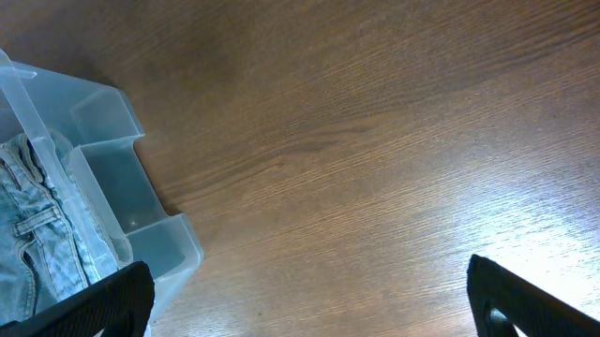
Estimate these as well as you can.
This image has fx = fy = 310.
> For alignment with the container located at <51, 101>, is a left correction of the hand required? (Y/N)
Y
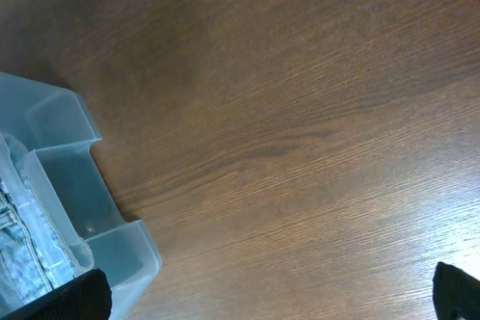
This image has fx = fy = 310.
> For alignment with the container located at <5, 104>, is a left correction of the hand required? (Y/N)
Y
